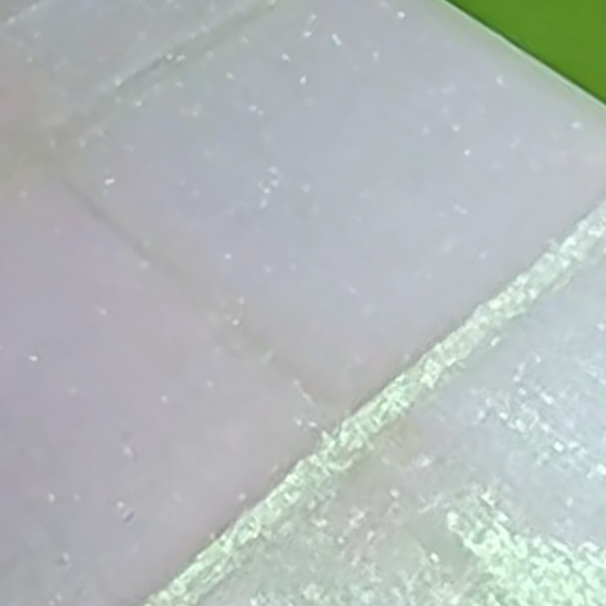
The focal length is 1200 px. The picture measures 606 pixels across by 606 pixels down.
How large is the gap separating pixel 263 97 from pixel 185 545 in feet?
1.000

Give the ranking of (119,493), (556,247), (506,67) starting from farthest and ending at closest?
(506,67) > (556,247) > (119,493)

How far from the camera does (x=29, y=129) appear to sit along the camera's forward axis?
752mm

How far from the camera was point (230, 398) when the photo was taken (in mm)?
660

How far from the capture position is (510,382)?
0.663m

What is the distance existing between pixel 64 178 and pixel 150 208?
5.9 cm

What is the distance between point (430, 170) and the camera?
29.48 inches

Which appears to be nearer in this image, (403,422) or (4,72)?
(403,422)

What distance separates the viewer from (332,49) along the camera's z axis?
31.45 inches

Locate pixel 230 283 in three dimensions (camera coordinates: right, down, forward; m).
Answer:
(-0.042, -0.011, 0.702)

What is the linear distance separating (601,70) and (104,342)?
0.353 meters

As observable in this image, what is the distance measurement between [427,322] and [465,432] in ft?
0.216

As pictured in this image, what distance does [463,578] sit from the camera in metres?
0.607

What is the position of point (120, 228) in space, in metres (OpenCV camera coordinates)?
(-0.111, -0.045, 0.728)

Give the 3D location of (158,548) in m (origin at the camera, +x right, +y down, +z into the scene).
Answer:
(-0.073, 0.122, 0.612)

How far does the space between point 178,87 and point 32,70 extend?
0.326ft

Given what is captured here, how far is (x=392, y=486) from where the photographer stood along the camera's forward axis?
63.0 centimetres

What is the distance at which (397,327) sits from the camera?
68.0 centimetres

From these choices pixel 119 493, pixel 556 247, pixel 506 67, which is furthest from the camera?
pixel 506 67

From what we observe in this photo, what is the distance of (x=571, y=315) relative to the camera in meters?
0.686

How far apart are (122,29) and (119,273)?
7.76 inches

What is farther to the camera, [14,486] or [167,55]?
[167,55]
